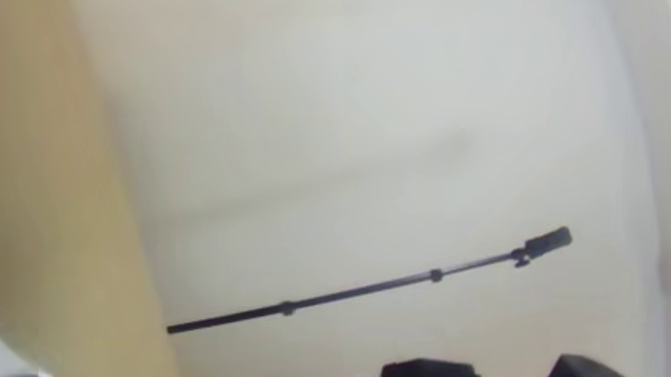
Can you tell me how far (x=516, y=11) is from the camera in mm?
1589

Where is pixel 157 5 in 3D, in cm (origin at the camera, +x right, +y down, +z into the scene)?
(-36.0, -40.4, 110.4)

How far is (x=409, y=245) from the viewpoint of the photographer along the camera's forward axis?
1.656 meters

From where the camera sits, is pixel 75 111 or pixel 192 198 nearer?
pixel 75 111

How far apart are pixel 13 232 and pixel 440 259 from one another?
147.7 centimetres

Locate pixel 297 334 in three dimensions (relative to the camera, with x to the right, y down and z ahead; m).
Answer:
(-0.102, 0.428, 1.591)

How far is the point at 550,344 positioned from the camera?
171.5cm

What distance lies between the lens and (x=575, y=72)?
1634 mm

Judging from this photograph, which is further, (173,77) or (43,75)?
(173,77)

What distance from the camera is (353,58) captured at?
156.2cm

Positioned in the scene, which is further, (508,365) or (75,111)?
(508,365)

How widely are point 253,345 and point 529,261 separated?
855mm

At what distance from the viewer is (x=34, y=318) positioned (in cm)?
29.5

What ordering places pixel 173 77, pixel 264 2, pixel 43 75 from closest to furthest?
1. pixel 43 75
2. pixel 264 2
3. pixel 173 77

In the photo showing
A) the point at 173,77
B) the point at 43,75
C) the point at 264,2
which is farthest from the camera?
the point at 173,77

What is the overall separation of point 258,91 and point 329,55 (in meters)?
0.233

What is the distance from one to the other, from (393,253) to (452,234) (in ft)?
0.638

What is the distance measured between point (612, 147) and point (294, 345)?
1.226m

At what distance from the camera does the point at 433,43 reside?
62.11 inches

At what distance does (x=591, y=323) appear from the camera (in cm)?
172.8

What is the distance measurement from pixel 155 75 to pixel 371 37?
63.4 cm

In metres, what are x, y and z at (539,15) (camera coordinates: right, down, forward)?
(0.670, -0.537, 1.597)

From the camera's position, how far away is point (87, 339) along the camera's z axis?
1.147 ft
